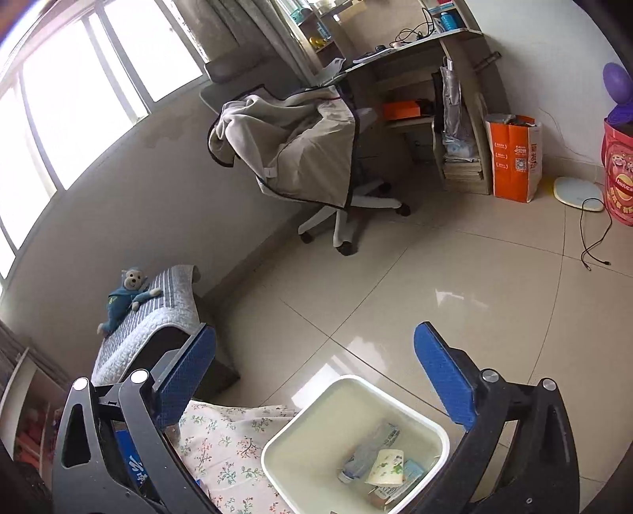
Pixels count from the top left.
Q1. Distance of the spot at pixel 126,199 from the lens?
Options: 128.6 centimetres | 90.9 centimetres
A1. 90.9 centimetres

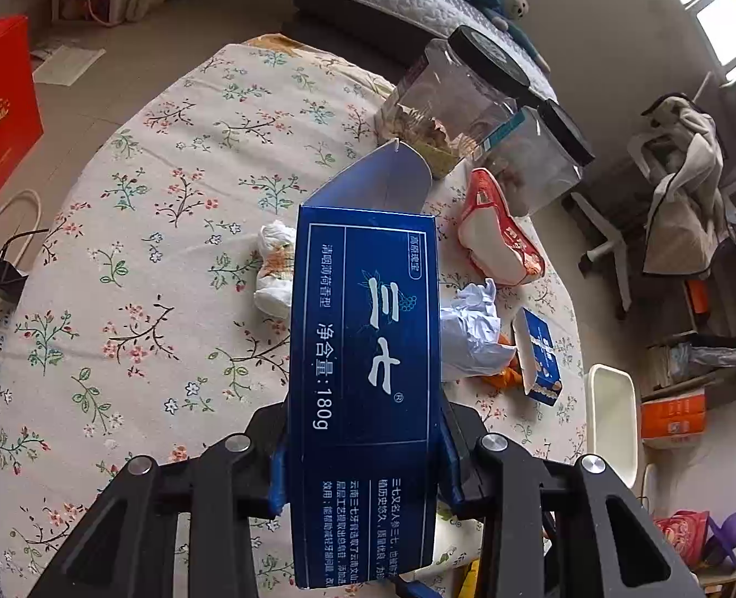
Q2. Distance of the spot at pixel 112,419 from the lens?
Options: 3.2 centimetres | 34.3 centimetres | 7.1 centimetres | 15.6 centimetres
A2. 15.6 centimetres

